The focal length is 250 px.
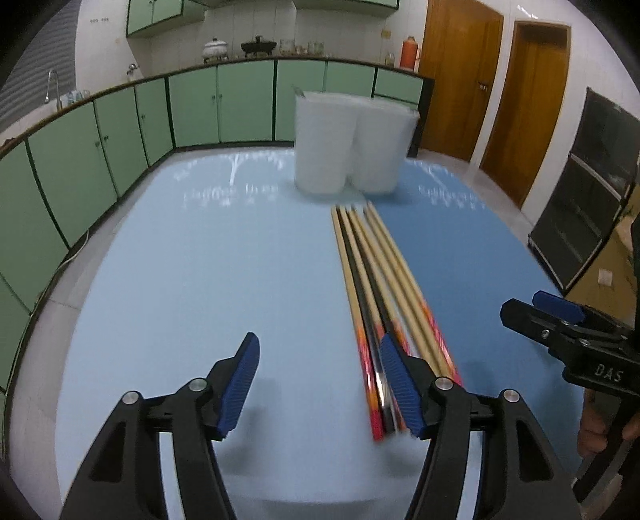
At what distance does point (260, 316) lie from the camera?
174 millimetres

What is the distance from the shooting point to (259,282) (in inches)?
7.69

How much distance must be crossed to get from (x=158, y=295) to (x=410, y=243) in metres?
0.250

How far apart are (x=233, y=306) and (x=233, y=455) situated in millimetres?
109

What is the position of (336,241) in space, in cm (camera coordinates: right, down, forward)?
(1.6, -3.0, 23.8)

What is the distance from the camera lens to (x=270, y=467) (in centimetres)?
10.4

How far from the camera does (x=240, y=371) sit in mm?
88

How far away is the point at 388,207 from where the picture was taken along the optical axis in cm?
29.3

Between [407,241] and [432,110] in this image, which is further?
[432,110]

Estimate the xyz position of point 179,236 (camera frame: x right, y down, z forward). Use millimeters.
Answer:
(-147, -37, 226)

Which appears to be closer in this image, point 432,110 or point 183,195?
point 183,195

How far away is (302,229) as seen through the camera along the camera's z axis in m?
0.247

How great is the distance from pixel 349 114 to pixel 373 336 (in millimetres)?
225

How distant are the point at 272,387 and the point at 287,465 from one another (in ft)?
0.169

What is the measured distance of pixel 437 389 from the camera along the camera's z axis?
6.9 cm

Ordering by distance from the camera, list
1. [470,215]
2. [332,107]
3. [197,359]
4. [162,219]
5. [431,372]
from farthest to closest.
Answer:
[470,215] → [162,219] → [332,107] → [197,359] → [431,372]

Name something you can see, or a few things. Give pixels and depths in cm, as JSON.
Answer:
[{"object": "light blue cloth", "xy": [200, 260], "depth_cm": 20.6}, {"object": "white two-part utensil holder", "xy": [352, 146], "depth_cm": 26.7}]

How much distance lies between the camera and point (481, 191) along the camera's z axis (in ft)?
5.471
